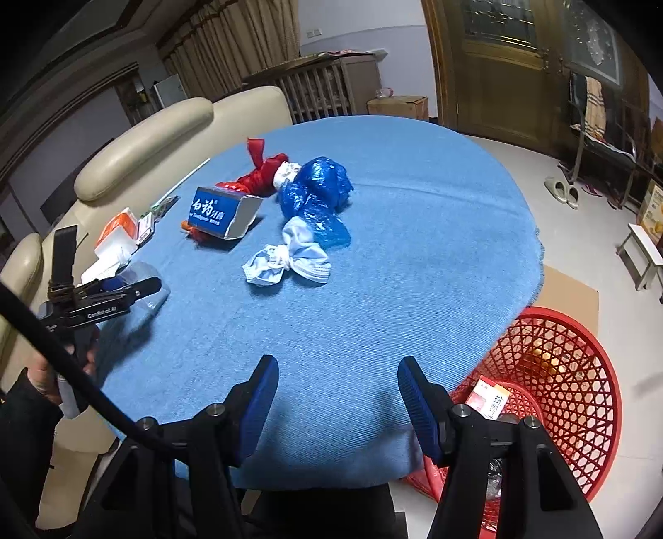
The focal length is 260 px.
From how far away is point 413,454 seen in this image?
0.150 meters

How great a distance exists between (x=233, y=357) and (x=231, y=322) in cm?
3.8

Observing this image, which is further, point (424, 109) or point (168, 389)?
point (424, 109)

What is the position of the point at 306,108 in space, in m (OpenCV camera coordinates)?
(-0.267, -1.662, 1.859)

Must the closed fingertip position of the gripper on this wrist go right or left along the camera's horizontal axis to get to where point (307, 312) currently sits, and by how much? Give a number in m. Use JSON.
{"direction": "left", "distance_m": 0.025}

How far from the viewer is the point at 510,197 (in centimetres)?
26.0

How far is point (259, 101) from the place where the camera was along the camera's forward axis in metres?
0.758

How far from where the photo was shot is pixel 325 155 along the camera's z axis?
17.18 inches

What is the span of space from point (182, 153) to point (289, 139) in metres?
0.374

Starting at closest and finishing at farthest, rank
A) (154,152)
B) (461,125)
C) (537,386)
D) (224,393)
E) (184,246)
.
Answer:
(224,393), (537,386), (184,246), (154,152), (461,125)

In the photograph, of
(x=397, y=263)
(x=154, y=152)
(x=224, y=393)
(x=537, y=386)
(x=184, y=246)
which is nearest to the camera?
(x=224, y=393)

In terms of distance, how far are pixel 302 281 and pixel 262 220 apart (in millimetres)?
143

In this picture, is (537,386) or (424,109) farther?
(424,109)

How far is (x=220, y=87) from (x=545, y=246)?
13.751 ft

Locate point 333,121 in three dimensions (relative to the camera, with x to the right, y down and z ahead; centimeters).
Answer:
(-0.6, -49.7, 62.0)

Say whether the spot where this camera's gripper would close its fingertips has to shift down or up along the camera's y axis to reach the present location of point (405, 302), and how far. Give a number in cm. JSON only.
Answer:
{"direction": "up", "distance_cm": 2.9}

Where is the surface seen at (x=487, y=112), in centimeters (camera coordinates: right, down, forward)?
(140.4, -167.3, 160.8)

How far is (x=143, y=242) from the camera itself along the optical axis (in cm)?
41.3

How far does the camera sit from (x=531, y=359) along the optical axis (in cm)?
24.8

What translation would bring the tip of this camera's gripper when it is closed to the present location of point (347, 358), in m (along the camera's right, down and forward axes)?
(0.007, 0.011, 0.053)

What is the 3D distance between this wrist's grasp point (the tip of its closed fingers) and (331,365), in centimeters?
5.4

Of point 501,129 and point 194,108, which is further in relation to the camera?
point 501,129

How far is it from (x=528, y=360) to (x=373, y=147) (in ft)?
1.430

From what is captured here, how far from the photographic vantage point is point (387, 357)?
17.5cm

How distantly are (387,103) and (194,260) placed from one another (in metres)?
2.172

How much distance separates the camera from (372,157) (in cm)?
39.0

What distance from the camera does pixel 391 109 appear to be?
170.6cm
